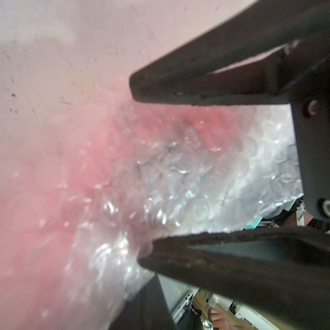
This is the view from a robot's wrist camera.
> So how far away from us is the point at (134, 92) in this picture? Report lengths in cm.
6.7
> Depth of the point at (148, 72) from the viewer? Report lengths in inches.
2.5
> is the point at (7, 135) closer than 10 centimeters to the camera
Yes
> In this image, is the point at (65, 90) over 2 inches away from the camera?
Yes
